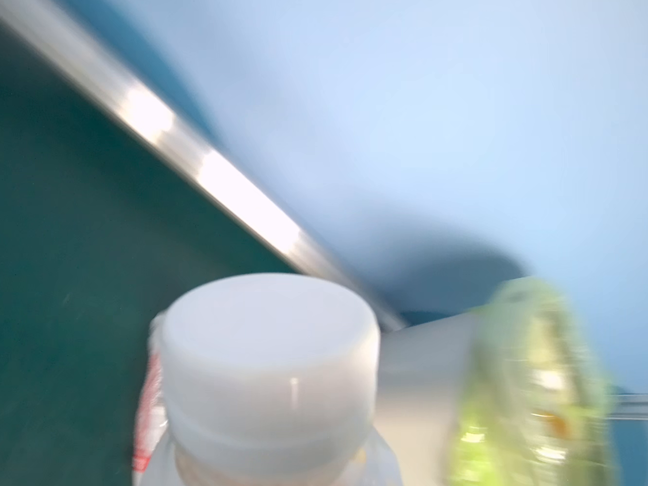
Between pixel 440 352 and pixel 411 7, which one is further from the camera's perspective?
pixel 440 352

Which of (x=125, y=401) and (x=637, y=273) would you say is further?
(x=637, y=273)

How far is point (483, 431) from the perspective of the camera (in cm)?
28.8

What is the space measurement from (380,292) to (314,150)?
28.7cm

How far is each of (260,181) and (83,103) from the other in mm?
224

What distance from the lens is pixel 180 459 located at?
0.053 m

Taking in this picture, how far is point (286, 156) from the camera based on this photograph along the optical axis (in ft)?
1.319

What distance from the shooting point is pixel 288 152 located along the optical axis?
0.397 m

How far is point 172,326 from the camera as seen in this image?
0.060 metres

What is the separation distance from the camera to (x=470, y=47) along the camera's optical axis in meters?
0.298

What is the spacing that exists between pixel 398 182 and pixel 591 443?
37.5cm

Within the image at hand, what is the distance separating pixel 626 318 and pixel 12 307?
759 millimetres

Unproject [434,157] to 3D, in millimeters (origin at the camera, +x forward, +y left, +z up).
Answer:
(377, -111, 81)

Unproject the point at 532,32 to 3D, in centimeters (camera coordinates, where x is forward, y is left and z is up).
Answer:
(28.7, -15.0, 14.3)

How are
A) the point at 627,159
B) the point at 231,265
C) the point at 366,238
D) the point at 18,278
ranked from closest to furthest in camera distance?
the point at 18,278 → the point at 627,159 → the point at 231,265 → the point at 366,238

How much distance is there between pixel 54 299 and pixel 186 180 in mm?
216

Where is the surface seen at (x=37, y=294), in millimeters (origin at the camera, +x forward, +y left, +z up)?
(270, 275, -44)

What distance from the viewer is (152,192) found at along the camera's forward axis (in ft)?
1.286

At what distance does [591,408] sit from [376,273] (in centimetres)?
29.9

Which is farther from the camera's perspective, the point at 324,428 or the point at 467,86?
the point at 467,86

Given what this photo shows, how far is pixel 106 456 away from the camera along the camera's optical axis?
0.271 meters

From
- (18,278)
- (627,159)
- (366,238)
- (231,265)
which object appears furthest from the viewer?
(366,238)

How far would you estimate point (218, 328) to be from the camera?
0.063 m
